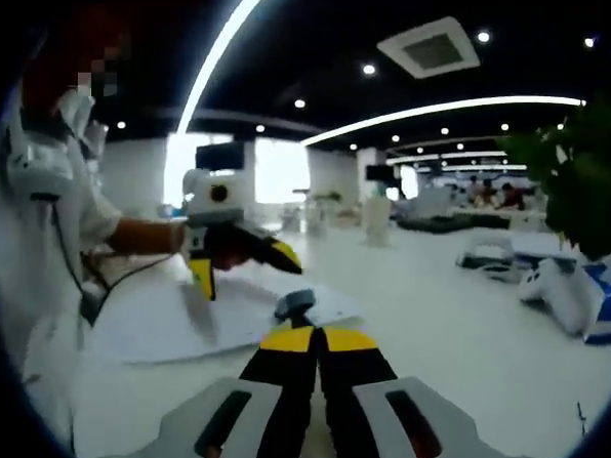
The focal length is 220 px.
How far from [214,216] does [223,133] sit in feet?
17.058

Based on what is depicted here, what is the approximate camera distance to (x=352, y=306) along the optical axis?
240 mm

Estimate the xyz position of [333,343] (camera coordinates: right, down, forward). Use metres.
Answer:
(0.013, 0.053, 0.090)

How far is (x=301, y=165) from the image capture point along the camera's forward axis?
18.873ft

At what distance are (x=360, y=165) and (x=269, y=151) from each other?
2.927 meters

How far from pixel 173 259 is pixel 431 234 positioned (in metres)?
0.816

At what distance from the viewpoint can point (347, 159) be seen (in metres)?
6.646

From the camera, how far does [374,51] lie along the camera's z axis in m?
2.108

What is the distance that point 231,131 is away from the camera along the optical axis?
4667mm

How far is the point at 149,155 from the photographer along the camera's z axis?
141.65 inches

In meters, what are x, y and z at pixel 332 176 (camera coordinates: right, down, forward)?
(0.793, -1.537, 6.255)

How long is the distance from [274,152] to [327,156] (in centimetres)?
169.4

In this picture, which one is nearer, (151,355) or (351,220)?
(151,355)

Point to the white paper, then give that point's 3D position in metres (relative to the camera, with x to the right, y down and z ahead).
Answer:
(178, 316), at (-0.152, 0.103, 0.213)

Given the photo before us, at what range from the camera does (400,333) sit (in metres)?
0.174

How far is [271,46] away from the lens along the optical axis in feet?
6.924

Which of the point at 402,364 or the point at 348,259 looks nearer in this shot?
the point at 402,364

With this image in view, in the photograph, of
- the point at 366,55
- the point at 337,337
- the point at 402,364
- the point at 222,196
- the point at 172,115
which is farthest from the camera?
the point at 172,115
